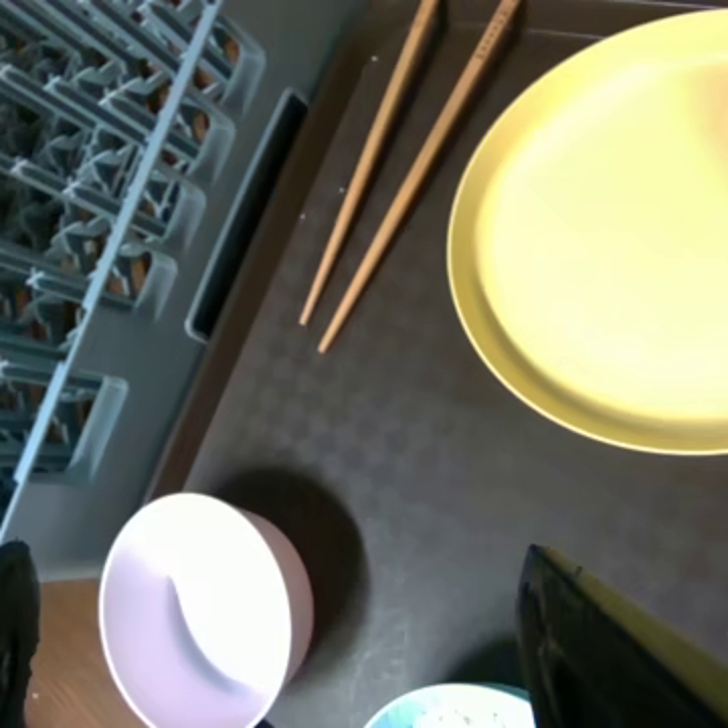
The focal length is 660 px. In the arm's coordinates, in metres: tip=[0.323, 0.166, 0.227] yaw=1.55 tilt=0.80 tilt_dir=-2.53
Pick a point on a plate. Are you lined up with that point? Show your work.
Plate: pixel (686, 261)
Going straight down, the gripper lands at: (541, 527)
Error right in the picture ≈ 0.065 m
Error up in the picture ≈ 0.111 m
Picture right, in the arm's axes = (cos(yaw), sin(yaw)) = (cos(1.55), sin(1.55)) = (0.021, 1.000)
Picture up, in the arm's axes = (-sin(yaw), cos(yaw)) = (-1.000, 0.021)
Move = error right × picture right + error up × picture up = 0.065 × (0.021, 1.000) + 0.111 × (-1.000, 0.021) = (-0.110, 0.067) m
Goal = tip + move = (0.323, 0.166) + (-0.110, 0.067) = (0.213, 0.233) m
Distance to move = √((-0.110)² + 0.067²) = 0.129 m
Lined up (within 0.02 m)? 0.129 ≥ 0.02, so no
